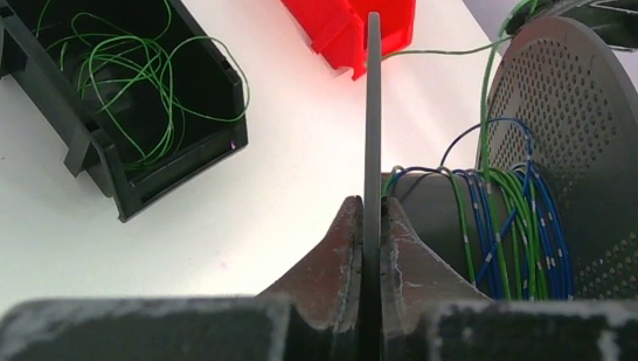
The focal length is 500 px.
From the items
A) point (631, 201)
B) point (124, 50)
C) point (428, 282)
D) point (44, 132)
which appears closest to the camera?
point (428, 282)

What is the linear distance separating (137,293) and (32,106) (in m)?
0.161

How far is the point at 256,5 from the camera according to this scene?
0.548 meters

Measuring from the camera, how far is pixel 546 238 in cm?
15.9

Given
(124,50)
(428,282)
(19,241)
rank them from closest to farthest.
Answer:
(428,282) < (19,241) < (124,50)

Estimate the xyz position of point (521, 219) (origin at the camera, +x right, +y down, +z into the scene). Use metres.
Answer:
(0.070, 0.013, 0.167)

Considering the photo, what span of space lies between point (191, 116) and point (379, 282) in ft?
1.230

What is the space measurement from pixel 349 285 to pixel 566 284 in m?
0.098

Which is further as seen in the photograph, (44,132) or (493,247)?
(44,132)

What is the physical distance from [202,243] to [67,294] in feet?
0.329

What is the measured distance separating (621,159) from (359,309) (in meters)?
0.089

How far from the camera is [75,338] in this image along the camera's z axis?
35 millimetres

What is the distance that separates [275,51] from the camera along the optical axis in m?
0.537

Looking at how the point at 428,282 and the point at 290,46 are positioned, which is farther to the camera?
the point at 290,46

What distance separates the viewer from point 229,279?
0.430 m

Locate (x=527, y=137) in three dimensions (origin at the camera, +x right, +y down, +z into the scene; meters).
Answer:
(0.080, -0.017, 0.184)

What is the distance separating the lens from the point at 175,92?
1.424 feet

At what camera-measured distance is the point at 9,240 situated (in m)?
0.365

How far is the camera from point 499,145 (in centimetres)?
21.5

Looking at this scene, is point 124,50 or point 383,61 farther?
point 383,61

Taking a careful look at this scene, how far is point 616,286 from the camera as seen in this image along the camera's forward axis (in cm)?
12.3

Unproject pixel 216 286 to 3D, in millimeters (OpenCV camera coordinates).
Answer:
(-80, 85, 423)

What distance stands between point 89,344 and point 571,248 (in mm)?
146
